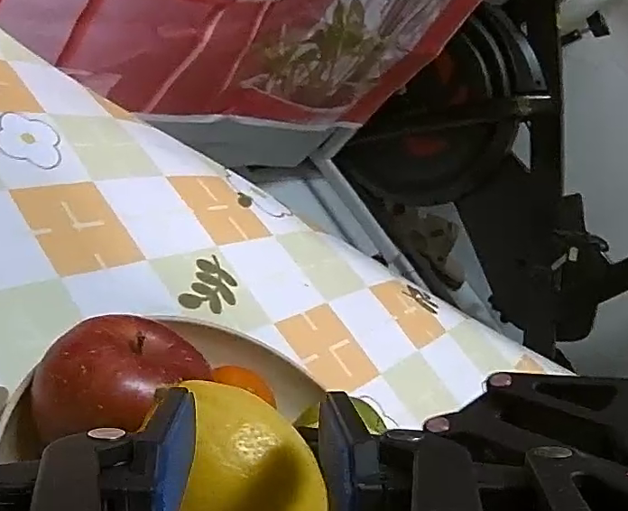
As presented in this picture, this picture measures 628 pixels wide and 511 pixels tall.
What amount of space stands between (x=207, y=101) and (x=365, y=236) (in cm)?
59.5

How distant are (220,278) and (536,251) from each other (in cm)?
109.6

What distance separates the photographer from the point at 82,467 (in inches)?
3.58

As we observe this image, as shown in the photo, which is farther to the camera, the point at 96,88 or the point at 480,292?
the point at 480,292

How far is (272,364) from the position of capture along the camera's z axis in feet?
1.026

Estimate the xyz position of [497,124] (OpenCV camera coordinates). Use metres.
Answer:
(0.385, -0.271, 1.355)

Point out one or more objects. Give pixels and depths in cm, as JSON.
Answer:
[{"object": "red apple", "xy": [115, 375], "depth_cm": 20.3}, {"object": "exercise bike", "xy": [538, 142], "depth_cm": 133.9}, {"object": "yellow lemon", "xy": [241, 493], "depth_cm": 15.4}]

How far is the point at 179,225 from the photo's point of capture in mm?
375

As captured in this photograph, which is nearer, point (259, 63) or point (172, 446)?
point (172, 446)

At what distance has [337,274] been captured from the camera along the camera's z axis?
451 mm

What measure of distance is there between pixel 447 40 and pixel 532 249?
46.2 cm

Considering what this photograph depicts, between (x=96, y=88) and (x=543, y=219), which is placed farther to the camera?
(x=543, y=219)

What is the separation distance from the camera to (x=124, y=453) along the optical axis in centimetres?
10.8

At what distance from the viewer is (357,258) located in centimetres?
49.2

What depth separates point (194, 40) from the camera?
857 mm

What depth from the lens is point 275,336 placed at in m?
0.367

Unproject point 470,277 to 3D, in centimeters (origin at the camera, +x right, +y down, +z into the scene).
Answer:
(37.7, 5.3, 159.8)

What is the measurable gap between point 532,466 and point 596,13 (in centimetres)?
134.6
